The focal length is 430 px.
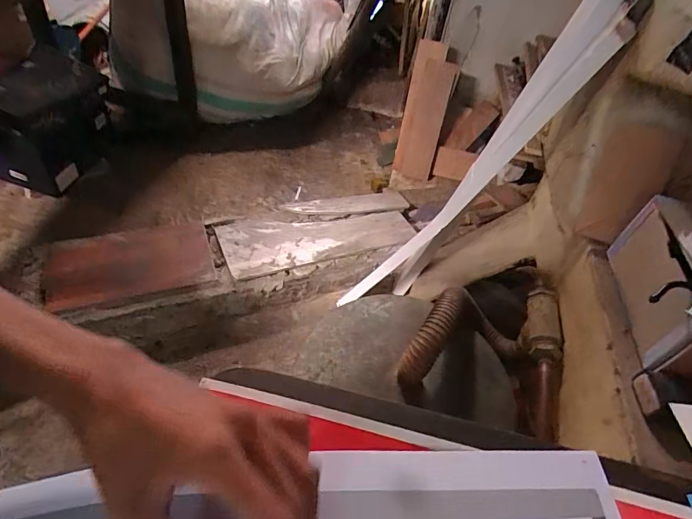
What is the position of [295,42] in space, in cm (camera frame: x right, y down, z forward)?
(-21.4, -91.7, 183.9)

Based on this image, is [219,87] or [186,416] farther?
[219,87]

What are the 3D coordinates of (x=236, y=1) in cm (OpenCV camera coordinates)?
(-39.4, -92.8, 156.3)

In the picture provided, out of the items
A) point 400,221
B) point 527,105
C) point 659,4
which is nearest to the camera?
point 659,4

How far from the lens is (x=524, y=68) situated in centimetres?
163.4

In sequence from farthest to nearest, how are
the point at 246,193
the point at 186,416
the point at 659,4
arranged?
the point at 246,193
the point at 659,4
the point at 186,416

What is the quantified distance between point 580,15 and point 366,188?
3.588ft

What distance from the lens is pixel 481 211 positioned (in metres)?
1.475

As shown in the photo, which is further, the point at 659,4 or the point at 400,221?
the point at 400,221

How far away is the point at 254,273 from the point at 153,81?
96.4cm

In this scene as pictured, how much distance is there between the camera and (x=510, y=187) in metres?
1.644

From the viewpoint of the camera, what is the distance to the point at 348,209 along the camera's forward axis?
1432 millimetres

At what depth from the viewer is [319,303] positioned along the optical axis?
4.382 ft

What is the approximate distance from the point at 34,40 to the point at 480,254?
1.714 metres

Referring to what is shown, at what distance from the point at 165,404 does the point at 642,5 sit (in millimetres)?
831

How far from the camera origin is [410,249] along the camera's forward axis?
1.075 meters

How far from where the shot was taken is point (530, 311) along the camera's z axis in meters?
0.804

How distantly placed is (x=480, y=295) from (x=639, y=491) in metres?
1.091

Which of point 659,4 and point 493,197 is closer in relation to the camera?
point 659,4

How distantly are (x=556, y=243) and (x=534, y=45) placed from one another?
3.175 ft

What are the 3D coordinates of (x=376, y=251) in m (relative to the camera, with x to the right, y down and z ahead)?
(0.092, -0.024, 1.332)

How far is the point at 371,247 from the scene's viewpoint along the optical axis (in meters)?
1.333

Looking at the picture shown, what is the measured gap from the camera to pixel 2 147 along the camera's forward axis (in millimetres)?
1372
